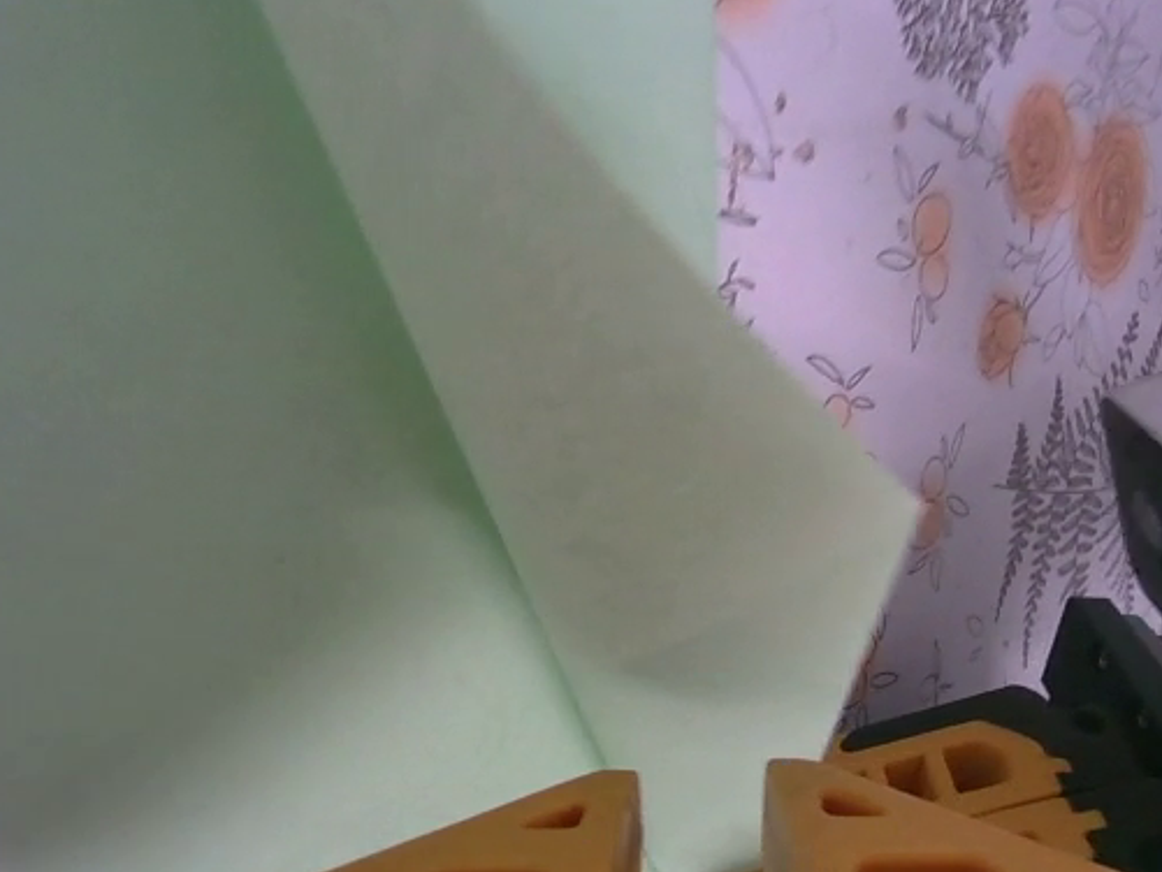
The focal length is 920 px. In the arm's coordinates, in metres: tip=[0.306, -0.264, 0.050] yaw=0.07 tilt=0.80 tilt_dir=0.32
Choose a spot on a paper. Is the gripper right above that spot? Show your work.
Paper: pixel (416, 376)
Spot straight below the gripper: (490, 679)
Gap right in the image ~ -0.007 m
Gap up in the image ~ 0.042 m
Image right, in the arm's axes = (cos(yaw), sin(yaw)) = (cos(0.07), sin(0.07)) = (0.998, 0.070)
Image up, in the arm's axes = (-sin(yaw), cos(yaw)) = (-0.070, 0.998)
Move = gap right * image right + gap up * image up = -0.007 * (0.998, 0.070) + 0.042 * (-0.070, 0.998) = (-0.010, 0.041) m
Target = tip + move = (0.306, -0.264) + (-0.010, 0.041) = (0.296, -0.223) m
Distance to move = sqrt((-0.010)**2 + 0.041**2) = 0.042 m
Lined up (within 0.02 m)? 0.042 >= 0.02, so no
